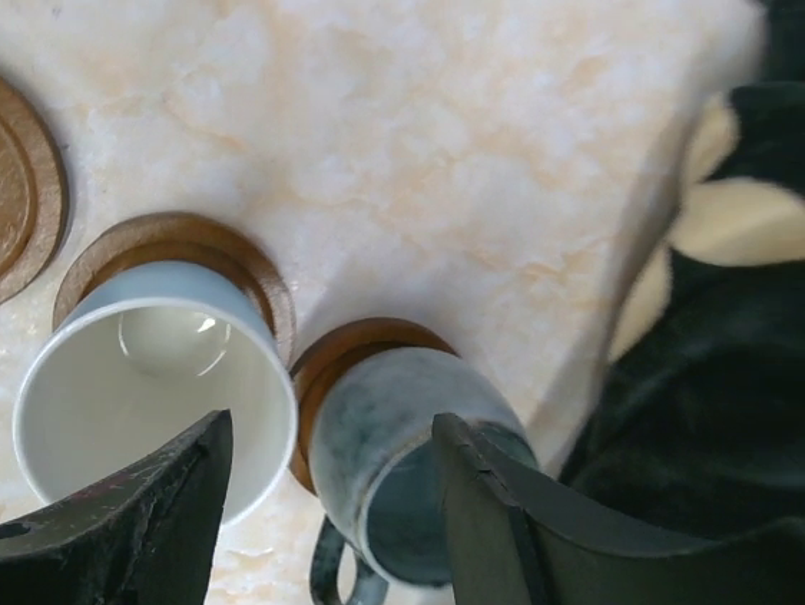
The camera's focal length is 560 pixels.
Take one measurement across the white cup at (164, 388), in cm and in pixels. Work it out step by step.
Physical span ≈ 7.5 cm
Opposite edges: (29, 371), (295, 405)
Span in the image = √((295 − 29)² + (405 − 371)²) = 268 px
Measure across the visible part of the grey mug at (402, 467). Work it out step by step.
Physical span ≈ 13.3 cm
Opposite edges: (311, 593), (474, 370)
Span in the image = √((474 − 311)² + (593 − 370)²) = 276 px
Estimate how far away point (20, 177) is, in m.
0.227
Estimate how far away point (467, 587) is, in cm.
10.7
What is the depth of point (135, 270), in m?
0.212
